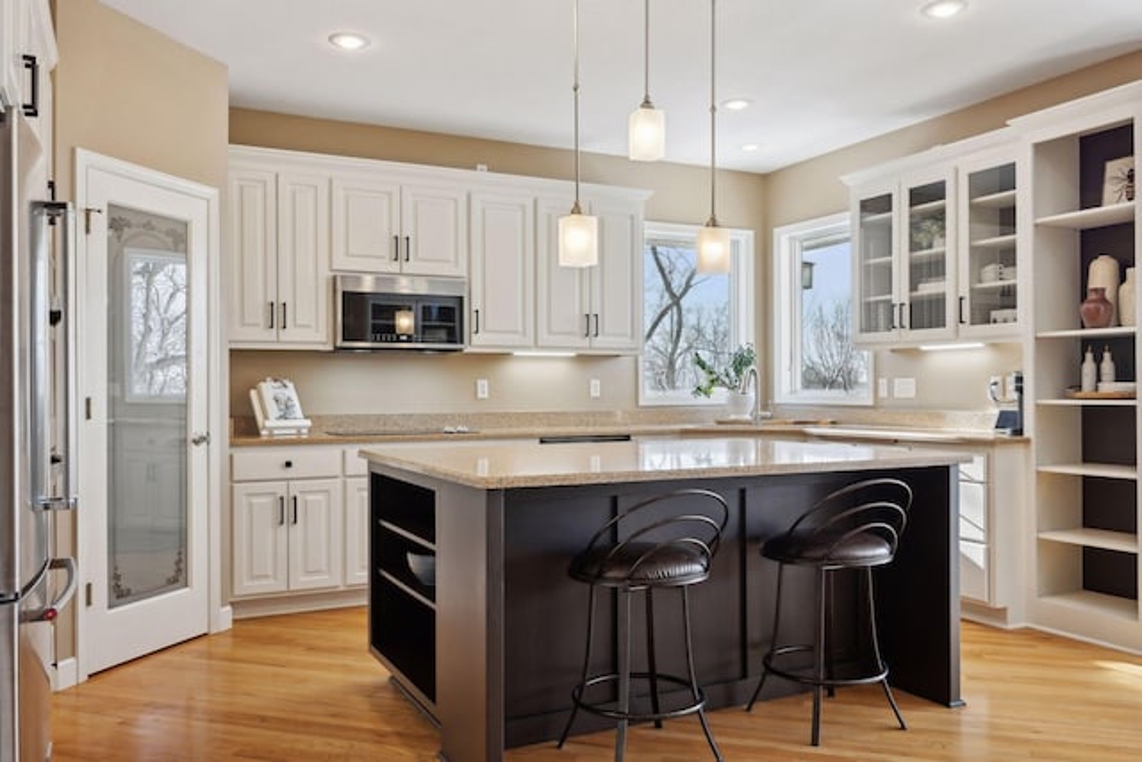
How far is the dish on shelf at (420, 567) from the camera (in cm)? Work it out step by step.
Edges: (423, 553), (423, 585)
True size ≈ 11.0 cm
Apparent size = 585 - 553 = 32 px
Focal length ≈ 920 px
Depth = focal length × true size / apparent size = 920 × 11.0 / 32 = 316.2 cm
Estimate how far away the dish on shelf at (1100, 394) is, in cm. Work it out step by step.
Edges: (1067, 396), (1136, 391)
True size ≈ 31.5 cm
Apparent size = √((1136 - 1067)² + (396 - 391)²) = 69 px
Depth = focal length × true size / apparent size = 920 × 31.5 / 69 = 420.0 cm
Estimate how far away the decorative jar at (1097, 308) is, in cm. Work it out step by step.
Edges: (1097, 287), (1097, 328)
True size ≈ 19.2 cm
Apparent size = 328 - 287 = 41 px
Depth = focal length × true size / apparent size = 920 × 19.2 / 41 = 430.8 cm
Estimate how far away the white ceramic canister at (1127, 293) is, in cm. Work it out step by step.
Edges: (1127, 267), (1127, 326)
True size ≈ 26.8 cm
Apparent size = 326 - 267 = 59 px
Depth = focal length × true size / apparent size = 920 × 26.8 / 59 = 417.9 cm
